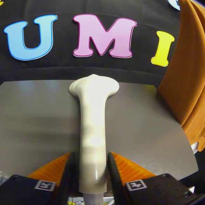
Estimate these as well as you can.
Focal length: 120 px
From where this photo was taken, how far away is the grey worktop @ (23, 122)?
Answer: 19.9 cm.
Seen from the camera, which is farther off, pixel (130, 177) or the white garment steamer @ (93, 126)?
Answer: The white garment steamer @ (93, 126).
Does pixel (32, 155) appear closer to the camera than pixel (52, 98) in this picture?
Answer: Yes.
